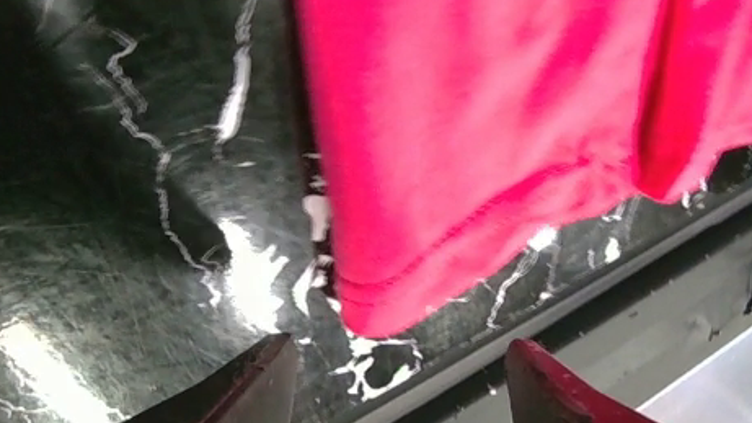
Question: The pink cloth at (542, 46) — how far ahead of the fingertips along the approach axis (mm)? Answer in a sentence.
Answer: Counting only the direction the gripper points, the pink cloth at (542, 46) is ahead of the jaw tips by 59 mm.

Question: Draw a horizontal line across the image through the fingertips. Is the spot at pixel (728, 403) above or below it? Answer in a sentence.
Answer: The spot at pixel (728, 403) appears below the fingertips in the image.

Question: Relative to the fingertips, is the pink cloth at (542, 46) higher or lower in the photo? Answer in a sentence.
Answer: The pink cloth at (542, 46) is higher in the photo.

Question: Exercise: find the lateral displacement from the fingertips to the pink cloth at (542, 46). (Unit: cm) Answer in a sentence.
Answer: I need to move sideways to line up with the pink cloth at (542, 46), and the move is 3.4 cm to the right.

